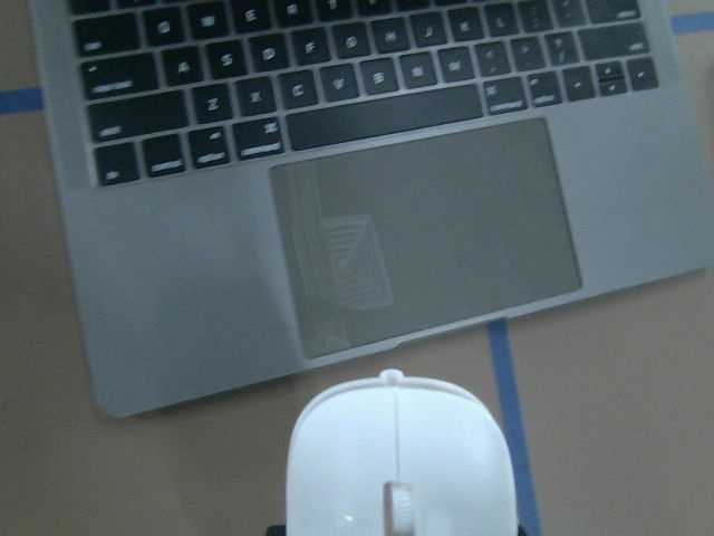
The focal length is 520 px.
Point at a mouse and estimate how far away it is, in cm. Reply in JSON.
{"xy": [397, 455], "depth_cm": 12.8}
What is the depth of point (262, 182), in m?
0.230
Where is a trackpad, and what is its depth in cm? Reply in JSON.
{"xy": [409, 237], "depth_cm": 23.9}
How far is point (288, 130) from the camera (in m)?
0.233
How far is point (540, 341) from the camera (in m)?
0.252
